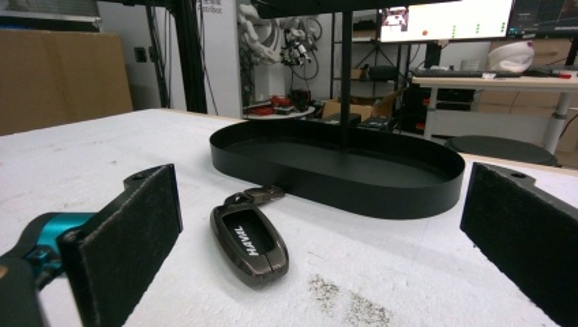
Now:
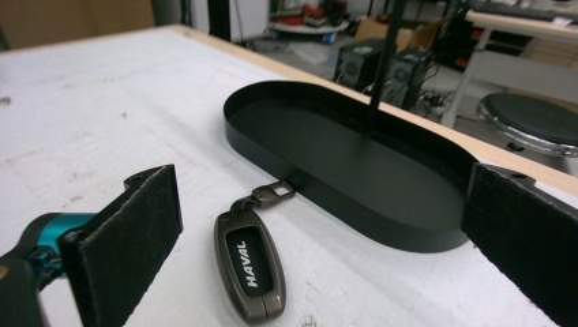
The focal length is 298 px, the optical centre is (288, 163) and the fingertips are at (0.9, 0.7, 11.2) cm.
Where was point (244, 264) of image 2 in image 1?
[243, 241]
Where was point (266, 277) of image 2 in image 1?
[266, 242]
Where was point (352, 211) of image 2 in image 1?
[341, 192]
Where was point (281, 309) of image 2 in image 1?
[285, 266]
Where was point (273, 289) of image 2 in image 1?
[275, 248]
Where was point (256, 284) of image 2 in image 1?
[257, 252]
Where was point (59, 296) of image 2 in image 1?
[59, 296]
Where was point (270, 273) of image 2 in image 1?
[270, 236]
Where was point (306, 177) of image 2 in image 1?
[293, 180]
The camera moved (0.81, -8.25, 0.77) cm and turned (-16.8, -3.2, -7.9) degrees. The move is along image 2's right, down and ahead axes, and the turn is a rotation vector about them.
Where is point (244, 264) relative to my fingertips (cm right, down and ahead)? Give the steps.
Same point in image 1: (243, 241)
Lens distortion: small
With the camera's turn undone = (243, 241) rotated by (16.8, 3.2, 7.9) degrees = (257, 146)
Shift in y = 146 − 264 = -118 px
Pixels from centre = 146 − 163 = -17 px
Depth = (focal length × move down − pixels from centre × move ahead) ÷ shift = (298 × (-8.25) − (-17) × 0.77) ÷ (-118) = (-2458.5 − (-13.09)) ÷ (-118) = -2445.41 ÷ (-118) = 20.7 cm
Right of the camera ≈ -3.1 cm
Down from the camera ≈ 7.2 cm
From the fingertips = (right, down, depth) − fingertips = (-3.1, 7.2, 20.7) − (0.9, 0.7, 11.2) = (-4.0, 6.5, 9.5) cm
Between the fingers? no
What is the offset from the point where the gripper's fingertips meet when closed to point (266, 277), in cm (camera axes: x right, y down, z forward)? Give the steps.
Same point in image 1: (266, 242)
Lens distortion: small
With the camera's turn undone = (266, 242) rotated by (16.8, 3.2, 7.9) degrees = (279, 151)
Shift in y = 151 − 277 = -126 px
Pixels from centre = 151 − 163 = -12 px
Depth = (focal length × move down − pixels from centre × move ahead) ÷ shift = (298 × (-8.25) − (-12) × 0.77) ÷ (-126) = (-2458.5 − (-9.24)) ÷ (-126) = -2449.26 ÷ (-126) = 19.4 cm
Right of the camera = (x − centre x) × depth ÷ focal length = (266 − 288) × 19.4 ÷ 298 = -1.4 cm
Down from the camera = (y − centre y) × depth ÷ focal length = (277 − 163) × 19.4 ÷ 298 = 7.4 cm
From the fingertips = (right, down, depth) − fingertips = (-1.4, 7.4, 19.4) − (0.9, 0.7, 11.2) = (-2.3, 6.7, 8.2) cm
Between the fingers? no
